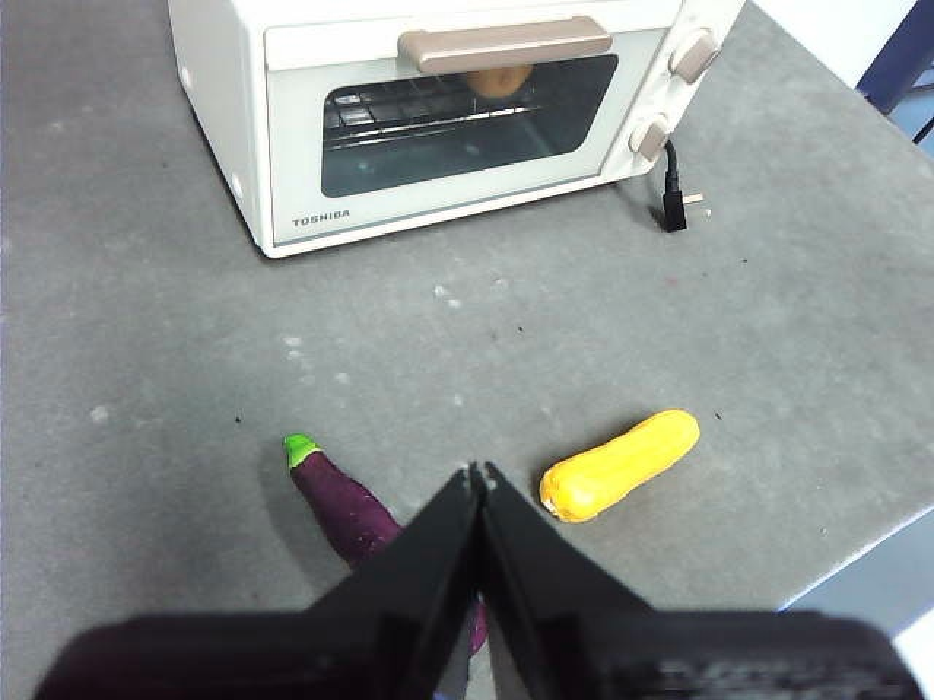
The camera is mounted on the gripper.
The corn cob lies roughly 32.0 cm from the fingertips.
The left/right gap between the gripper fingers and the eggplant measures 7.7 cm left.
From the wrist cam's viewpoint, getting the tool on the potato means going up.
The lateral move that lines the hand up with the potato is 1.4 cm right.
